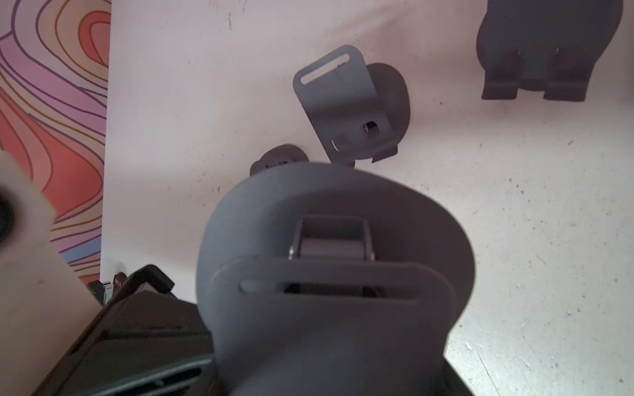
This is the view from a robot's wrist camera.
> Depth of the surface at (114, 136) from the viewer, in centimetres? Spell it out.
Fifty-five centimetres.
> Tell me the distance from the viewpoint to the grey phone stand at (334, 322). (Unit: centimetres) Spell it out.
Seven centimetres.
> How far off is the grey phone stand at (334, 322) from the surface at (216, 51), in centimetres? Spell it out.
Forty-two centimetres.
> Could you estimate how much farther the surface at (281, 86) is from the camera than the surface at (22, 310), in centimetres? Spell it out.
Twenty-four centimetres.
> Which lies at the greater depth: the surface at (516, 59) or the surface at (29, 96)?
The surface at (29, 96).
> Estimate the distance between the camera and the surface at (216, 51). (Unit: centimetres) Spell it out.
Forty-one centimetres.
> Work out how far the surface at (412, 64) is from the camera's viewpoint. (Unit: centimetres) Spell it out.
Twenty-seven centimetres.
